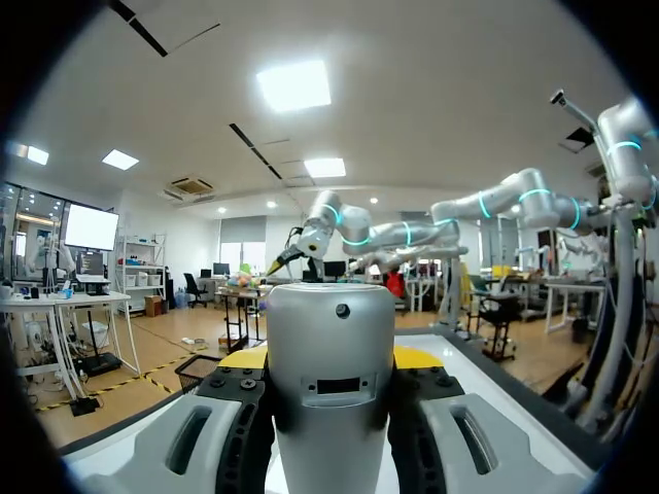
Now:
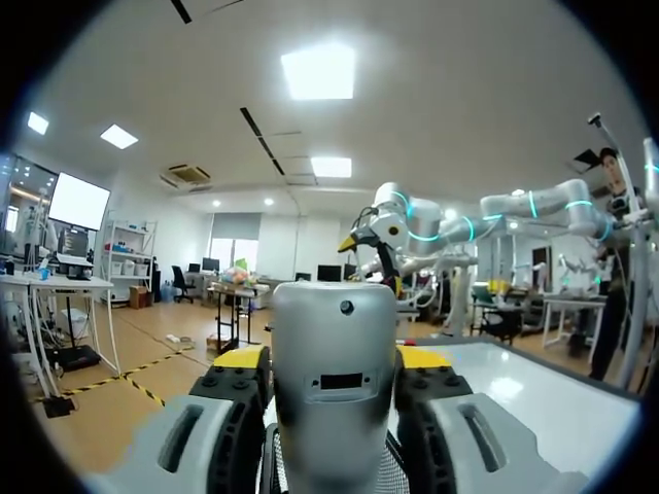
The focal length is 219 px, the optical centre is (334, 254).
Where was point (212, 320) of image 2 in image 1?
[222, 321]
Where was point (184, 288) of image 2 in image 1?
[197, 293]
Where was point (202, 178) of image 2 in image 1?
[204, 189]
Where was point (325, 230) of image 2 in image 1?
hidden
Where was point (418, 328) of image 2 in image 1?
[423, 317]
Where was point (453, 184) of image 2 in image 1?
[447, 173]
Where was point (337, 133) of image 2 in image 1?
[324, 136]
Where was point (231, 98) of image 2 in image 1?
[218, 116]
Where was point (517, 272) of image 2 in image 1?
[521, 256]
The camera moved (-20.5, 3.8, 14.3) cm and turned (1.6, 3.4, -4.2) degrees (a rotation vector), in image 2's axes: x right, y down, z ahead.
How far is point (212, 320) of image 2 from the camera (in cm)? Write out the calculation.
Match in image 1: (222, 321)
Lens distortion: too large to triangulate
Depth ~ 323.6 cm
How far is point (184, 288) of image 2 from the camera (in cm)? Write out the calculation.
Match in image 1: (197, 293)
Lens distortion: too large to triangulate
Depth ~ 409.1 cm
